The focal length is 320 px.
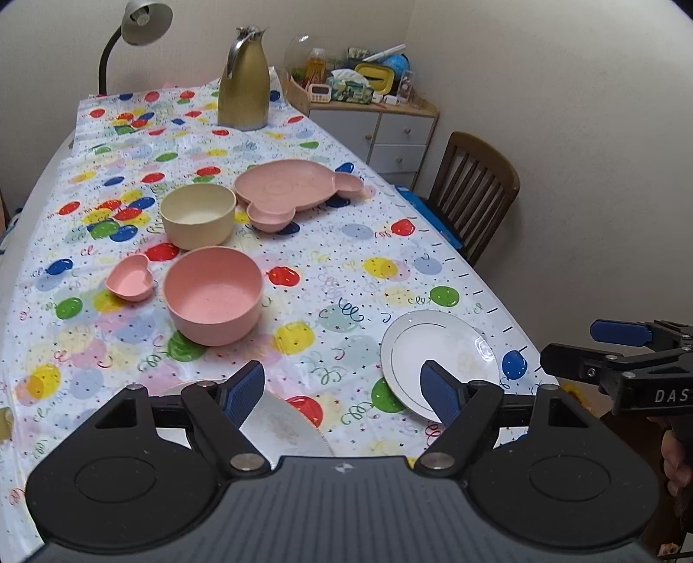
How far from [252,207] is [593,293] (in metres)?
1.026

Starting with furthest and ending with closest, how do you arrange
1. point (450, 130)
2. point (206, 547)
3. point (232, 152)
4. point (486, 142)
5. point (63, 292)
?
point (450, 130) > point (486, 142) > point (232, 152) > point (63, 292) > point (206, 547)

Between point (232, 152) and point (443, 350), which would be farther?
point (232, 152)

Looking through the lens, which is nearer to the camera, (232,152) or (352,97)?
(232,152)

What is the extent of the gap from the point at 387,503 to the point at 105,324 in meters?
0.392

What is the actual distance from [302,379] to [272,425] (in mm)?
66

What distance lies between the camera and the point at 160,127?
67.7cm

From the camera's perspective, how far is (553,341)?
39.05 inches

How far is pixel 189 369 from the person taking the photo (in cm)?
30.5

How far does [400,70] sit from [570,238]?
3.094 feet

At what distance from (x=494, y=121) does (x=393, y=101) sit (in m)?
0.400

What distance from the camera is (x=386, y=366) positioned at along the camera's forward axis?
345 millimetres

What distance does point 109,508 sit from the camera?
37mm

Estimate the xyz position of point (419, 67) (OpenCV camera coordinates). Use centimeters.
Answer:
(34.0, -97.2, 115.8)

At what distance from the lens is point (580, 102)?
2.189ft

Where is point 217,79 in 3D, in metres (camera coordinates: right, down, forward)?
(-0.436, -0.733, 0.900)

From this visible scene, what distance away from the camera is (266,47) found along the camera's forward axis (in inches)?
36.85

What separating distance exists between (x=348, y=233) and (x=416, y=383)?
0.266m

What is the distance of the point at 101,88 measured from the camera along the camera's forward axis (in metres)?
0.611

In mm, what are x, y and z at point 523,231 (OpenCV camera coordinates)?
(645, -206, 1019)

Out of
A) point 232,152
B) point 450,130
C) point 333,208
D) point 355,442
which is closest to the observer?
point 355,442

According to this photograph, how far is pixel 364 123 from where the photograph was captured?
1.055 meters

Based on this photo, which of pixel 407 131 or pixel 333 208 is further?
pixel 407 131
